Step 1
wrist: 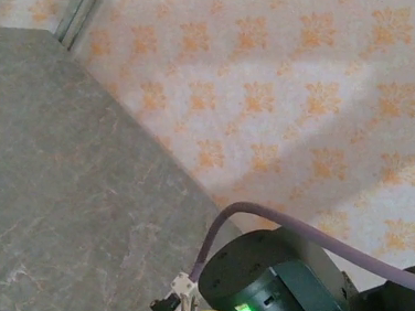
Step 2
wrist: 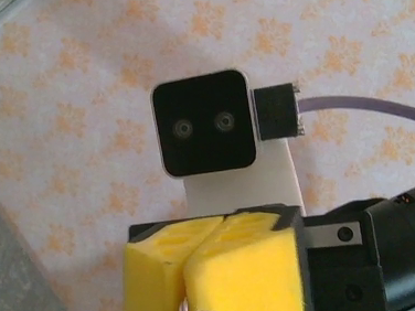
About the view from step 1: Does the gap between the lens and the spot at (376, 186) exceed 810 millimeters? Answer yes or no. no
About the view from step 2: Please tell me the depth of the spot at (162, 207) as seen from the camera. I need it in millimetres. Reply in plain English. The scene depth at the spot at (162, 207) is 642 millimeters.
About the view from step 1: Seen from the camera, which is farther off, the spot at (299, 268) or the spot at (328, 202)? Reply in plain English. Comparing the spot at (299, 268) with the spot at (328, 202), the object at greater depth is the spot at (328, 202).
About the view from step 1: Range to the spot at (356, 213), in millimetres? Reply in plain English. The spot at (356, 213) appears at a camera distance of 635 millimeters.
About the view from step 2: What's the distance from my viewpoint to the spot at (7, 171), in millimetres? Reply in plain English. Relative to the camera, the spot at (7, 171) sits at a depth of 660 millimeters.
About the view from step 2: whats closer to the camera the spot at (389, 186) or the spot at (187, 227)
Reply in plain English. Between the spot at (389, 186) and the spot at (187, 227), the one more in the foreground is the spot at (187, 227).
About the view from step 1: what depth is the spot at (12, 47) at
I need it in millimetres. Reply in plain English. The distance between the lens and the spot at (12, 47) is 647 millimeters.
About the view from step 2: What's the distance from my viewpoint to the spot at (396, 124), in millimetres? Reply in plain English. The z-distance from the camera to the spot at (396, 124) is 597 millimeters.
